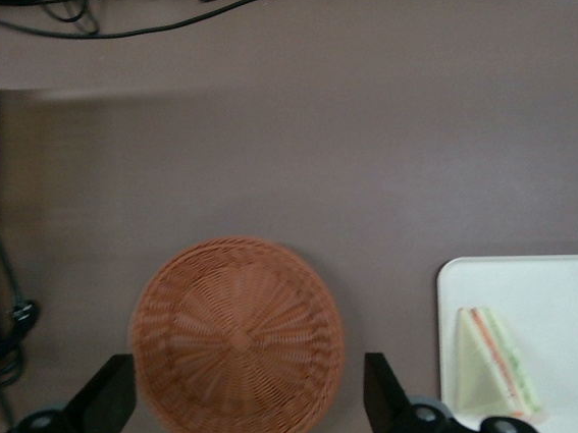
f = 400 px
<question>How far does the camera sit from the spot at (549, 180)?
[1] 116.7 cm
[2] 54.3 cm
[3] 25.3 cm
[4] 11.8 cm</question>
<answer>2</answer>
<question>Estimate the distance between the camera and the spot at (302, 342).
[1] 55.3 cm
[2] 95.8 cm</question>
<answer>1</answer>
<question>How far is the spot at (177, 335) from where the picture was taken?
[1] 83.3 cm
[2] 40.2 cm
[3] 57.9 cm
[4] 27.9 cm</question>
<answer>3</answer>
